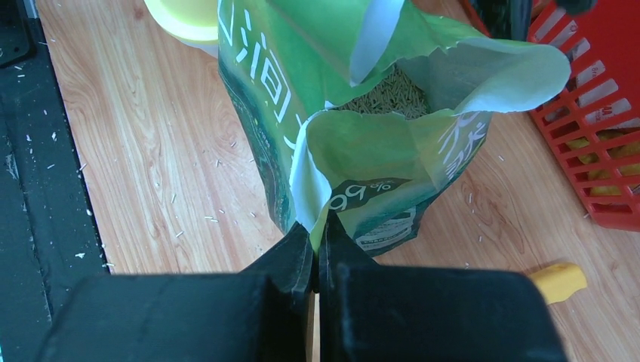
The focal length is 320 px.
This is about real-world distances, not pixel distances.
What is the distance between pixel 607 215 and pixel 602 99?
0.340 feet

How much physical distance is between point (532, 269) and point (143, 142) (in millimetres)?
408

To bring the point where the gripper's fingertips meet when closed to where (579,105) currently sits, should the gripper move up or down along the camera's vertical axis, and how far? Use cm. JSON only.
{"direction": "up", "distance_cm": 7.5}

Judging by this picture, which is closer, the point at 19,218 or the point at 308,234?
the point at 308,234

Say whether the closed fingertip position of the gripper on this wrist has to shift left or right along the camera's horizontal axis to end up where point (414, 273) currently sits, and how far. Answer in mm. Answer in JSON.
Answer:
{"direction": "right", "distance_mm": 16}

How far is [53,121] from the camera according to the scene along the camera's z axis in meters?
0.361

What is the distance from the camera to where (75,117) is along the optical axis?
1.186 feet

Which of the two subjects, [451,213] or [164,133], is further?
[164,133]

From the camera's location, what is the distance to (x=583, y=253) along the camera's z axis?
29.3 centimetres

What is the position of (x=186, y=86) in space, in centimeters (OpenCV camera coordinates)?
(-14.4, -10.3, 35.8)

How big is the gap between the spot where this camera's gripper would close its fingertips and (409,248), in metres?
0.190

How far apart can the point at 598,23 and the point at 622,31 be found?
0.015 metres

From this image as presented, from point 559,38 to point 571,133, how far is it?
0.079m

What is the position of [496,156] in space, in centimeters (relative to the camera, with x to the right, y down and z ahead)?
(17.7, -2.2, 31.6)

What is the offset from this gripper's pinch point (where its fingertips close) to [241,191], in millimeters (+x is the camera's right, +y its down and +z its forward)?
(-71, -5, 181)

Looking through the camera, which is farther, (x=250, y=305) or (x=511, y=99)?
(x=511, y=99)

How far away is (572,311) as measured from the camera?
0.936ft

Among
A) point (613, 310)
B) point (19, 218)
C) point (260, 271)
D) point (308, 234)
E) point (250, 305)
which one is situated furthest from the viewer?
point (19, 218)

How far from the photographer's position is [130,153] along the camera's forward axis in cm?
34.8

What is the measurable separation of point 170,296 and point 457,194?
0.318 metres

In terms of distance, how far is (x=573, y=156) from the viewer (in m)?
0.275

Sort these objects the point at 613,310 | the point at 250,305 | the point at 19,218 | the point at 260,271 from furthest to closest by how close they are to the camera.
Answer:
1. the point at 19,218
2. the point at 613,310
3. the point at 260,271
4. the point at 250,305

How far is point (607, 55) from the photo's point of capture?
20.6 centimetres

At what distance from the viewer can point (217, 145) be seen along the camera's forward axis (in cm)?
34.2

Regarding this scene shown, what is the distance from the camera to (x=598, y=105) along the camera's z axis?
228 mm

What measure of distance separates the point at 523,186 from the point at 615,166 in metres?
0.078

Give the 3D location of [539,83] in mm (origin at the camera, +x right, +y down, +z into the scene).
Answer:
(62, -27, 89)
